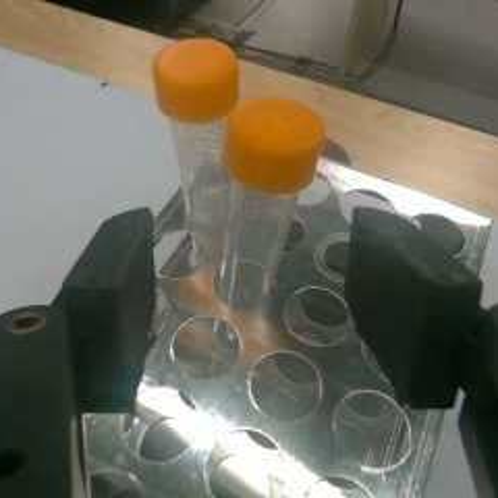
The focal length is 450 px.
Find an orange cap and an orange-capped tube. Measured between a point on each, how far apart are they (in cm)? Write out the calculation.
Orange cap: at (196, 63), depth ≈ 10.9 cm
Orange-capped tube: at (277, 129), depth ≈ 9.3 cm
Offset across the image ≈ 2.7 cm
Depth offset = 10.9 - 9.3 = 1.6 cm
Total distance = √(offset across the image² + depth offset²) = √(2.7² + 1.6²) = 3.1 cm
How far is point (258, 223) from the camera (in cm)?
10.8
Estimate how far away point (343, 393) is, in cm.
11.7
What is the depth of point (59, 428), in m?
0.05
